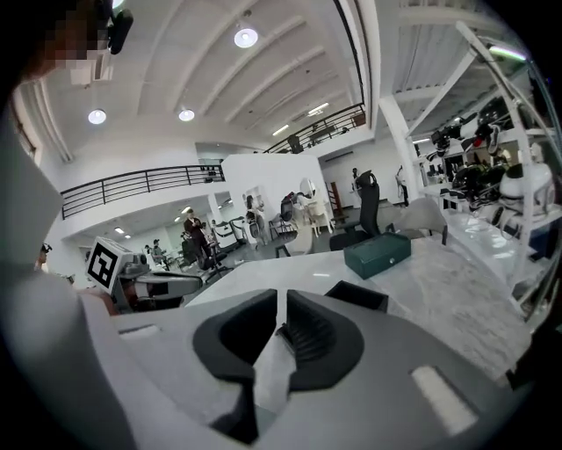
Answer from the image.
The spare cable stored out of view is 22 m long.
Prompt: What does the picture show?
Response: A fisheye view past a gripper's black jaws shows a marble-patterned table in a large white room with a railed upper level, chairs, equipment and people in the background.

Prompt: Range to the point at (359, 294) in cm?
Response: 27

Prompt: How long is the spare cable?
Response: 22 m

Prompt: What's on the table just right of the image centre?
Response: A dark green box

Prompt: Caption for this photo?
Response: Gripper's view of a bright robotics workshop

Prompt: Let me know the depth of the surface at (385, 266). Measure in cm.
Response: 40

